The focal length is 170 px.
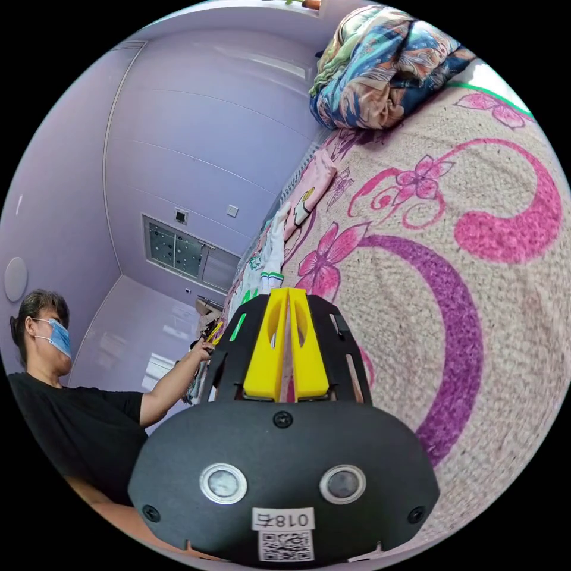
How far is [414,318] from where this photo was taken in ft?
0.253

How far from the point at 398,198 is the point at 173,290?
324.7 centimetres

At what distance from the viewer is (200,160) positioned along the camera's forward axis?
1072mm

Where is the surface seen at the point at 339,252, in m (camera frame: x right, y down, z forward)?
(0.057, -0.041, 0.172)

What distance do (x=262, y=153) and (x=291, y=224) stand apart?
115.2cm

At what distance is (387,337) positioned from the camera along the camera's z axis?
89 mm

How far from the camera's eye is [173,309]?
2.716m

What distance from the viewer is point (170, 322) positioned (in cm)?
257.5

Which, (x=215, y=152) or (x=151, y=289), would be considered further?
(x=151, y=289)

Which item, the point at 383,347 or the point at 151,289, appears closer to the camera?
the point at 383,347

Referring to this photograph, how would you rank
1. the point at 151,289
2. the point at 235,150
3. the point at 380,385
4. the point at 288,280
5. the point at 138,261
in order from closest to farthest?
1. the point at 380,385
2. the point at 288,280
3. the point at 235,150
4. the point at 138,261
5. the point at 151,289

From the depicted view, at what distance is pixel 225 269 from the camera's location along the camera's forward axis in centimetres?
215.1

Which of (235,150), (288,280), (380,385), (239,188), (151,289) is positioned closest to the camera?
(380,385)

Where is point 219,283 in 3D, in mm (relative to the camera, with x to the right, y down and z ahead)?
(-1006, -111, 2392)

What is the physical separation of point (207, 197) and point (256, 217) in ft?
1.732

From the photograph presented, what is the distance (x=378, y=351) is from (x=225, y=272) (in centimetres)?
230.7

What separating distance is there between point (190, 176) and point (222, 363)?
1.773 m

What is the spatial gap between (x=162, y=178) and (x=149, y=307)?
7.579 feet

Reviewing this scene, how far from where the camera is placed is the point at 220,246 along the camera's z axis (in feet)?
5.989

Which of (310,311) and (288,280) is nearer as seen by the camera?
(310,311)

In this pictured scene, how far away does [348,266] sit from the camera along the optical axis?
15.1 cm

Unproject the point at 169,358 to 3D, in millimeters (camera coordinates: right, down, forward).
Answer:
(-1971, 1142, 2283)

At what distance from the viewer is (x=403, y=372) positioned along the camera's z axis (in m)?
0.069
